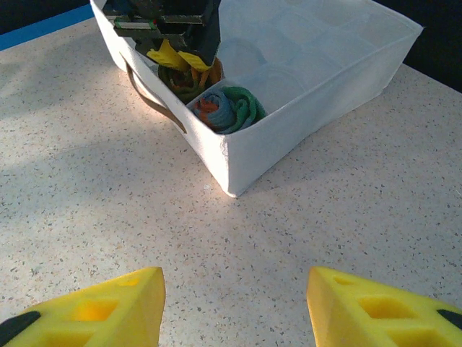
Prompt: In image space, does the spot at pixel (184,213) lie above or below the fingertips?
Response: Above

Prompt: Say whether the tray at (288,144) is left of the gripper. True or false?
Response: False

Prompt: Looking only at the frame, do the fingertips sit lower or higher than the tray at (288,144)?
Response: Lower

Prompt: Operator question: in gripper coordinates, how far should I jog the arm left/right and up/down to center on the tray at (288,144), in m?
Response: Right 0.066 metres and down 0.046 metres

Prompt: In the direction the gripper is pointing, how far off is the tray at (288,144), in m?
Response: 0.257 metres

